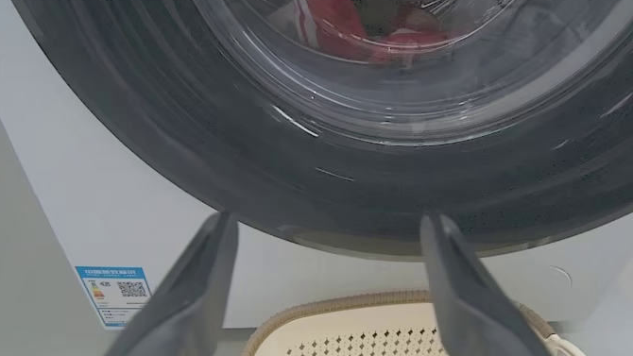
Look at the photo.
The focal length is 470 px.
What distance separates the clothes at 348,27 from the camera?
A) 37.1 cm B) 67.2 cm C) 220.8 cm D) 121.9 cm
A) 37.1 cm
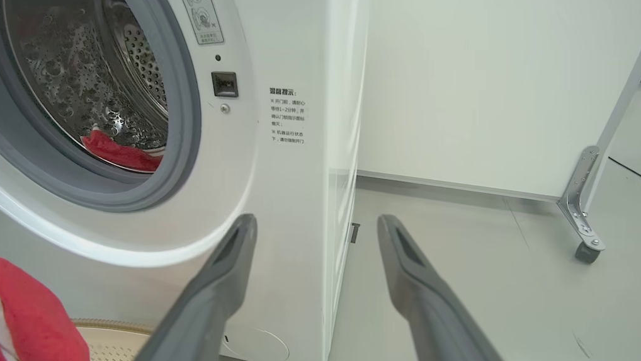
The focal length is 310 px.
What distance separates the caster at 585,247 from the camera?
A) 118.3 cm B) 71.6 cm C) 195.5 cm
B) 71.6 cm
